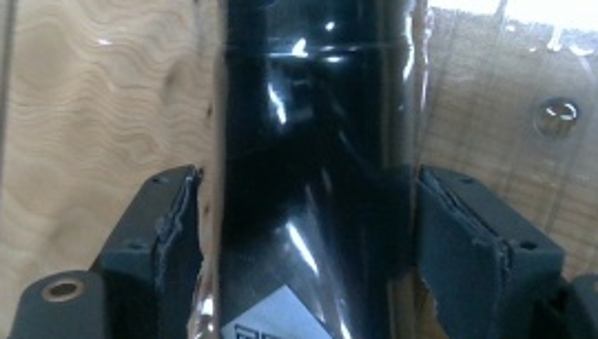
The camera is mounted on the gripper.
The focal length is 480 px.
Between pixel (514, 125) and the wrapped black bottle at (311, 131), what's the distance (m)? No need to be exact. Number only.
0.06
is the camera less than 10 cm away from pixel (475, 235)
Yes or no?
Yes.
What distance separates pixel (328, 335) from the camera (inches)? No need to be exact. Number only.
3
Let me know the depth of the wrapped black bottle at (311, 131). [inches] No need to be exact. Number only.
3
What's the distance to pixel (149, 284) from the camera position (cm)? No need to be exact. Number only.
7
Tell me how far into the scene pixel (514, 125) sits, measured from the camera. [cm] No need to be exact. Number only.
11
